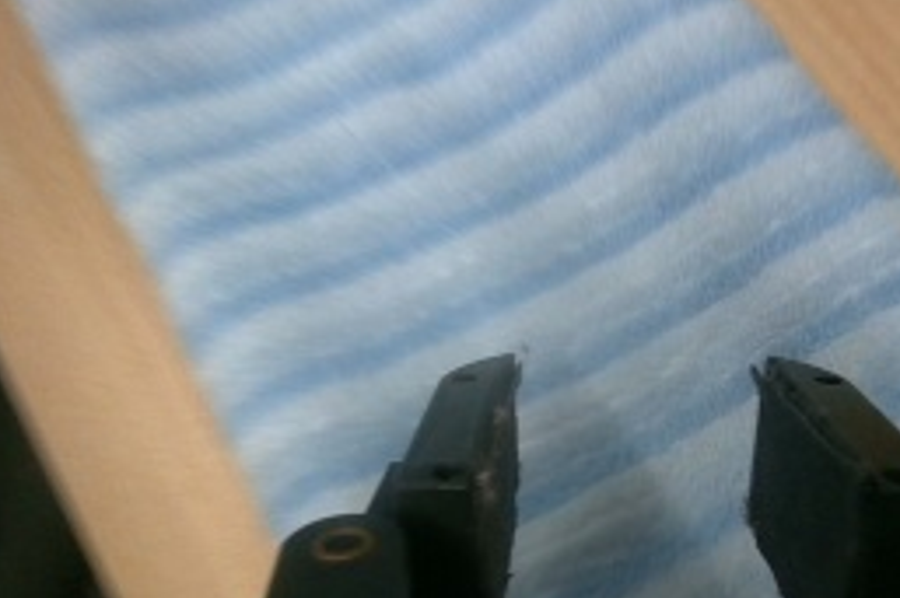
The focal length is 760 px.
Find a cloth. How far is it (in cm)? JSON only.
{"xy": [523, 267], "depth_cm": 16.6}
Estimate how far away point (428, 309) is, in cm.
16.4
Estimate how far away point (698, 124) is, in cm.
17.2
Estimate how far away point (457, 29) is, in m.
0.181
